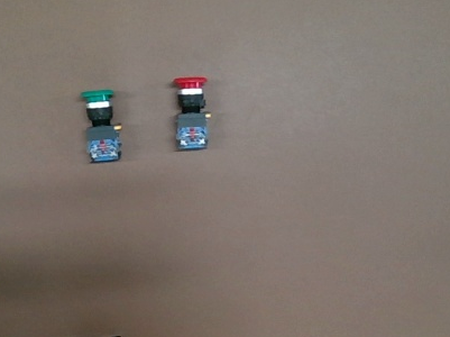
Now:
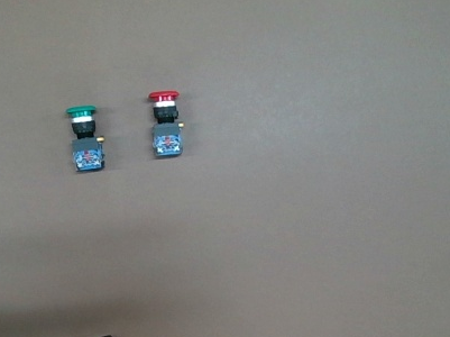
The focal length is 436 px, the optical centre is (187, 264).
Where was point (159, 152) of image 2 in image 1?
[183, 144]
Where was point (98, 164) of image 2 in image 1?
[114, 155]
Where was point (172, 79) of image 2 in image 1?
[200, 63]
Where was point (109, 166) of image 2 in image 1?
[126, 157]
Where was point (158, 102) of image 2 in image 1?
[184, 89]
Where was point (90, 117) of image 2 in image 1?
[107, 102]
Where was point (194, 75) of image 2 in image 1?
[224, 60]
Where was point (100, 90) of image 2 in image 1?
[119, 72]
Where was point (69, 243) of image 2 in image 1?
[79, 238]
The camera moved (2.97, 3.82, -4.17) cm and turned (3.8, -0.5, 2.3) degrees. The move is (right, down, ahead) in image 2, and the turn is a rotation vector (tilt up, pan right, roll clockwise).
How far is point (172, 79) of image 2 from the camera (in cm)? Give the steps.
Same point in image 1: (200, 63)
Lens distortion: small
With the camera's turn undone = (200, 63) rotated by (-3.8, 0.5, -2.3) degrees = (196, 97)
Disparity in x = 196 − 172 = 24 px
Pixels from centre = 196 − 187 = 9 px
Depth = (focal length × move right − pixels from centre × move ahead) ÷ disparity = (436 × 2.97 − 9 × (-4.17)) ÷ 24 = (1294.92 − (-37.53)) ÷ 24 = 1332.45 ÷ 24 = 55.5 cm
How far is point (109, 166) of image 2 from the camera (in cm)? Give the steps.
Same point in image 1: (126, 157)
Lens distortion: small
With the camera's turn undone = (126, 157) rotated by (-3.8, 0.5, -2.3) degrees = (127, 190)
Disparity in y = 190 − 166 = 24 px
Pixels from centre = 190 − 264 = -74 px
Depth = (focal length × move down − pixels from centre × move ahead) ÷ disparity = (436 × 3.82 − (-74) × (-4.17)) ÷ 24 = (1665.52 − 308.58) ÷ 24 = 1356.94 ÷ 24 = 56.5 cm
